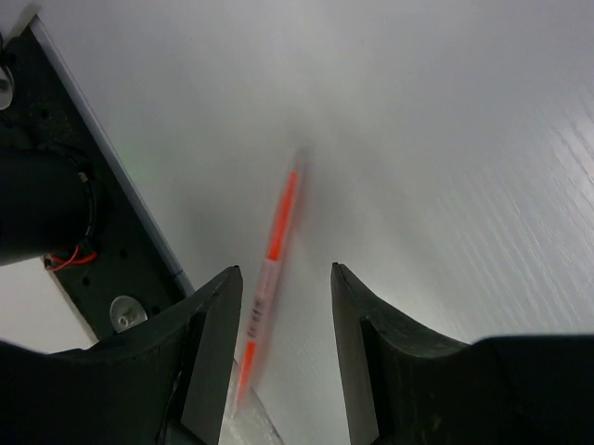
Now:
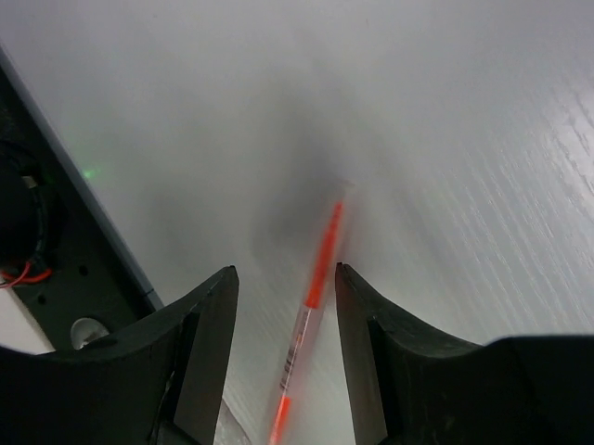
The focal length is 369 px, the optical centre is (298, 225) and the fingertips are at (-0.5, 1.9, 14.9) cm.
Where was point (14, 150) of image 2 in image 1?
[72, 151]
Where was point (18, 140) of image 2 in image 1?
[74, 142]
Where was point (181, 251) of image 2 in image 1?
[205, 241]
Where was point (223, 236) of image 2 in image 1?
[241, 229]
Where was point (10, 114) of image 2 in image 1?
[69, 122]
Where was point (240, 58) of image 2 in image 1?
[259, 79]
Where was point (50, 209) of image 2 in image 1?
[98, 200]
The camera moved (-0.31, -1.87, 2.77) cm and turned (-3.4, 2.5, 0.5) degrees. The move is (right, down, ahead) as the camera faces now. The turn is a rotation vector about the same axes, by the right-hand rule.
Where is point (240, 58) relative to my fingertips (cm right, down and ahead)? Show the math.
In image 1: (259, 79)
Lens distortion: small
With the camera's turn undone = (259, 79) rotated by (3.4, -2.5, -0.5) degrees = (240, 53)
Disparity in y = 53 - 58 = -5 px, too small to triangulate
Estimated depth ≈ 14.6 cm
Right of the camera = (x - centre x) · depth / focal length = (240 - 298) · 14.6 / 369 = -2.3 cm
Down from the camera = (y - centre y) · depth / focal length = (58 - 225) · 14.6 / 369 = -6.6 cm
From the fingertips = (right, down, depth) - fingertips = (-2.3, -6.6, 14.6) - (-0.5, 1.9, 14.9) = (-1.8, -8.5, -0.3) cm
Would the fingertips close on that exact spot? no
